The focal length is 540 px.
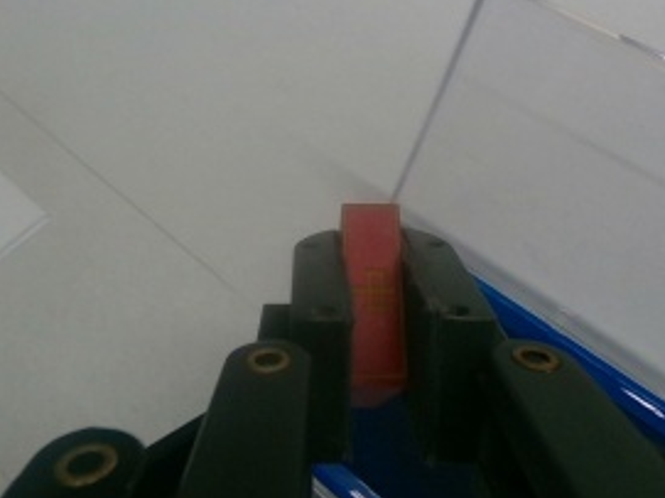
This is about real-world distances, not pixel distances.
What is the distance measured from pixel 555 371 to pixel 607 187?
17.5 cm

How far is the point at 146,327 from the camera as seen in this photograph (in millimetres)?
187

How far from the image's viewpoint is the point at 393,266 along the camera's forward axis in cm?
9.9

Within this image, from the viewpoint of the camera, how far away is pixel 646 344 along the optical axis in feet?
0.612

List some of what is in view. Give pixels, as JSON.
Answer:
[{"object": "clear panel", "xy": [634, 182]}]

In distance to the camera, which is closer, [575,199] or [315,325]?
[315,325]

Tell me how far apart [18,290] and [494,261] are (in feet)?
0.580

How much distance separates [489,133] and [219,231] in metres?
0.122

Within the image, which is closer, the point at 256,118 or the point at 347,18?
the point at 256,118

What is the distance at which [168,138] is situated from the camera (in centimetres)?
22.8

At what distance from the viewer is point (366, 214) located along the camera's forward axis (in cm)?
10.9

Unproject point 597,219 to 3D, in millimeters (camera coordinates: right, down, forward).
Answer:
(104, -12, 211)

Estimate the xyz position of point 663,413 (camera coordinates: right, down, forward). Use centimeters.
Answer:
(9.7, 4.8, 15.7)

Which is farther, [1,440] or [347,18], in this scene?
[347,18]

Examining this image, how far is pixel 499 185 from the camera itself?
0.716 feet

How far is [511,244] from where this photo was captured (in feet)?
0.674

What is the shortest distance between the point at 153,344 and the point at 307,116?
0.385ft

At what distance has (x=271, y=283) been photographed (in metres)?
0.196
